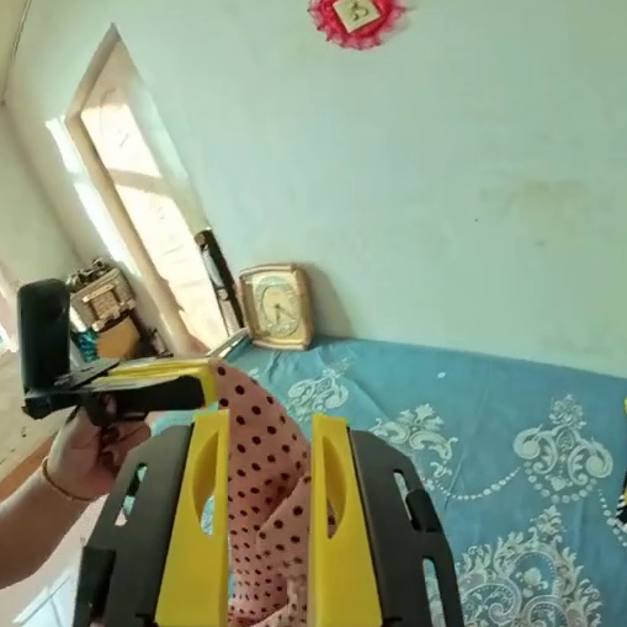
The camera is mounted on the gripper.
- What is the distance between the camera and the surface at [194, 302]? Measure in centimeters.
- 242 cm
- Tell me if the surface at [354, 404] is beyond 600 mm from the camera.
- Yes
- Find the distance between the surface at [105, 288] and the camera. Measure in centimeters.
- 253 cm
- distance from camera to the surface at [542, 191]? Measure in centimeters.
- 82 cm
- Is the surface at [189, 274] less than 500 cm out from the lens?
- Yes
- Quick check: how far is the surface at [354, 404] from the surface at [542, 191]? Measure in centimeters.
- 85 cm
